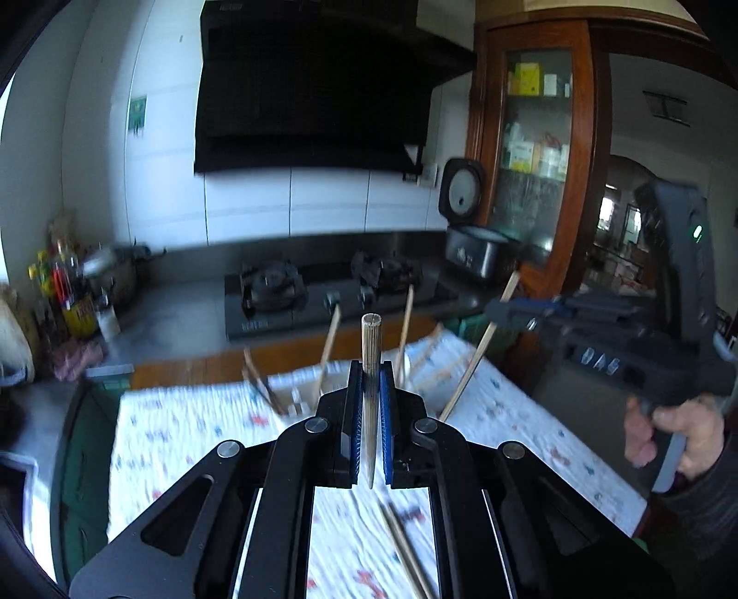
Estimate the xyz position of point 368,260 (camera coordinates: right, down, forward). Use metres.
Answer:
(-0.013, -0.140, 1.065)

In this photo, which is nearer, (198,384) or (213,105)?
(198,384)

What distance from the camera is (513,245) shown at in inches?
40.95

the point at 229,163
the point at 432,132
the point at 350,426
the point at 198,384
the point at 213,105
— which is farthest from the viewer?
the point at 432,132

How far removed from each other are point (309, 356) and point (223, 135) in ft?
2.466

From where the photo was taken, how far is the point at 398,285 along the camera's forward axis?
1.015m

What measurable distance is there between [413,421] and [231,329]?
703 mm

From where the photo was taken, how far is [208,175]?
830 millimetres

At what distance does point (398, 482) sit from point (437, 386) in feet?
1.675

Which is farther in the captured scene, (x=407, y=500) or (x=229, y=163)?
(x=229, y=163)

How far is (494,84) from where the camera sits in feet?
3.260

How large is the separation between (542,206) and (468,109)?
0.627 m

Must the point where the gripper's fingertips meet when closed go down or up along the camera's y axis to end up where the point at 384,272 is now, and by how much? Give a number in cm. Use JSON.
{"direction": "up", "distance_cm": 12.6}

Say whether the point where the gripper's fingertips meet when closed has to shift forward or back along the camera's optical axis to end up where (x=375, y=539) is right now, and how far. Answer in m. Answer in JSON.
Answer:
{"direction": "forward", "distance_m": 0.133}

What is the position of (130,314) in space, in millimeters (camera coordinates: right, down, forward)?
(-764, 54, 655)

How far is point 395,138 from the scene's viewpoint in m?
0.999

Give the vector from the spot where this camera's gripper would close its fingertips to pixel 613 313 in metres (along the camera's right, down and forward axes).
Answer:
(0.169, -0.024, 0.016)

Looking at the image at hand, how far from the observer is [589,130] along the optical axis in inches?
26.91

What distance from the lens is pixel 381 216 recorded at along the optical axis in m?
1.234

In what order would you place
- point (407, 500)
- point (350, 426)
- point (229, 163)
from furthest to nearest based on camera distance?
1. point (229, 163)
2. point (407, 500)
3. point (350, 426)

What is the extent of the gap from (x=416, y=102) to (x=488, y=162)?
1.562 feet

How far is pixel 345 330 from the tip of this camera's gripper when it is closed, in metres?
0.613

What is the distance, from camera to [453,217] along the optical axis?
1.192 m

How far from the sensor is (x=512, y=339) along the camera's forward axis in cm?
112.4

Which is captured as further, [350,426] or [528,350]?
[528,350]

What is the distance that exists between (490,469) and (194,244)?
1.133 metres

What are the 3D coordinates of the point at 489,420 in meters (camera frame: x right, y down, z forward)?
(0.218, 0.228, 0.463)
